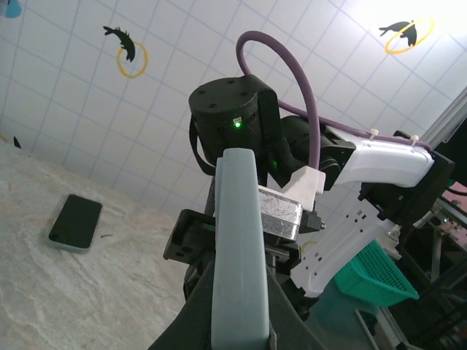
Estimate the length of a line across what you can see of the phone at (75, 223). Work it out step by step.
Actual size: about 7.0 cm
Opposite edges: (57, 218), (94, 230)
Size in pixels = sqrt((94 - 57)^2 + (230 - 218)^2) = 39 px
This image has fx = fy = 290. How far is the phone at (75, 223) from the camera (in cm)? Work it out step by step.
Distance from the camera = focal length * actual size / size in pixels = 290 * 7.0 / 39 = 52.1 cm
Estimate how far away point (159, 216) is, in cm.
72.2
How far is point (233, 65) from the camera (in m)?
0.67
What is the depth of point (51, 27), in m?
0.61
